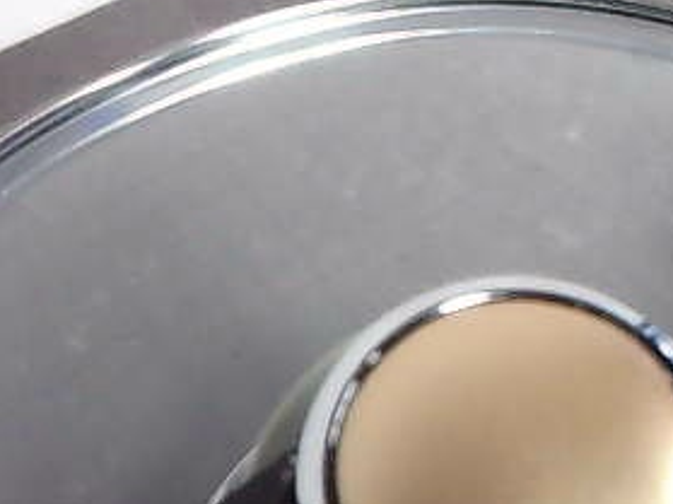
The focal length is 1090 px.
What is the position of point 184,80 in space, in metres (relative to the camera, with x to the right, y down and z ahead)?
(-0.027, -0.031, 0.206)

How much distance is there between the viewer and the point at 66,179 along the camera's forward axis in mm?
207

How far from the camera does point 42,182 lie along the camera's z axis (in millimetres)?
203

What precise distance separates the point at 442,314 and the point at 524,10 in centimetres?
11.6

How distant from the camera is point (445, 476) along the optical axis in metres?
0.099

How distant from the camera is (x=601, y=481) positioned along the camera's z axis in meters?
0.097

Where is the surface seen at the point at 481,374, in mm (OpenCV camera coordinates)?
(14, 12, 104)

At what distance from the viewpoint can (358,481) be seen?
101mm

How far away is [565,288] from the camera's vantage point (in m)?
0.108

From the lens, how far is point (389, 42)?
21.3 centimetres

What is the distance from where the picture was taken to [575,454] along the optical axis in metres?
0.098

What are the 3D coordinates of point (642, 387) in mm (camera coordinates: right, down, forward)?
(29, 13, 101)

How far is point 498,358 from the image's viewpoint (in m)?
0.105
